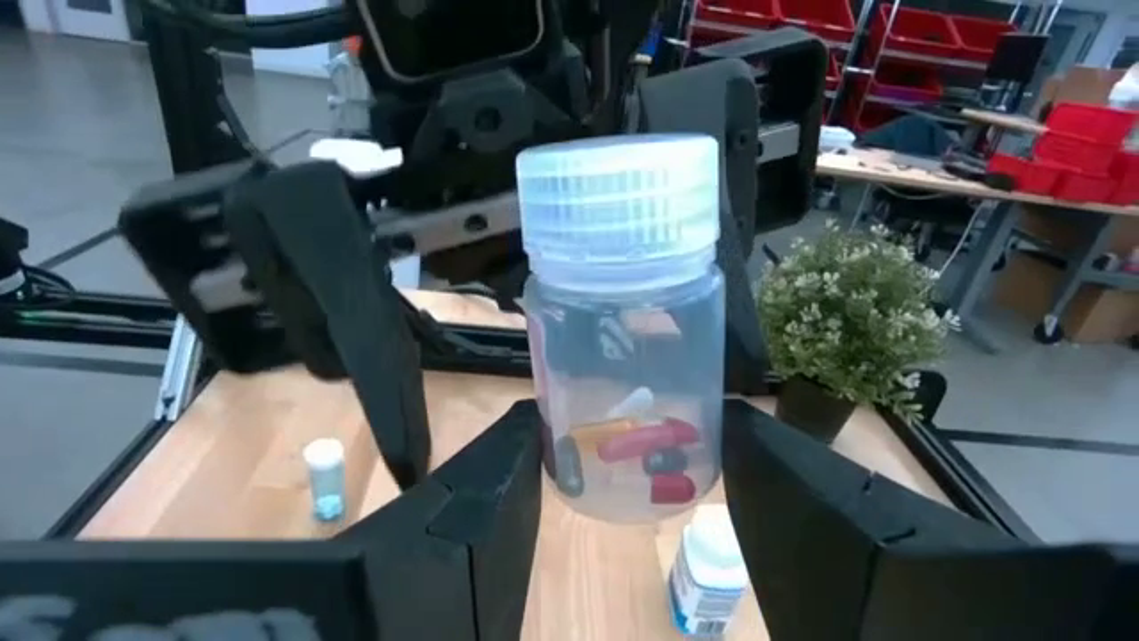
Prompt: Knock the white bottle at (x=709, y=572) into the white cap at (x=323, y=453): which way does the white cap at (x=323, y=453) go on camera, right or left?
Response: Left

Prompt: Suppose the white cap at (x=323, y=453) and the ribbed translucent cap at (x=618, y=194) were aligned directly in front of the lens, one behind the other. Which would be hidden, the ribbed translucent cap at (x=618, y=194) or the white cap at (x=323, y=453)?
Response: The white cap

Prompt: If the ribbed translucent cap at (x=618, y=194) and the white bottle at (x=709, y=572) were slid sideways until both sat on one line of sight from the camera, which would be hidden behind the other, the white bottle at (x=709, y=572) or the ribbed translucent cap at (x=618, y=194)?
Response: The white bottle

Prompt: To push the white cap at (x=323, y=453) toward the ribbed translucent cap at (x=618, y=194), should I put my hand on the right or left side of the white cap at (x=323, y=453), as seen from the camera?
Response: Left

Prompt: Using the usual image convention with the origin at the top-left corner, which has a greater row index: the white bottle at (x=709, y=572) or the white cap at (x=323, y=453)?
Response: The white bottle

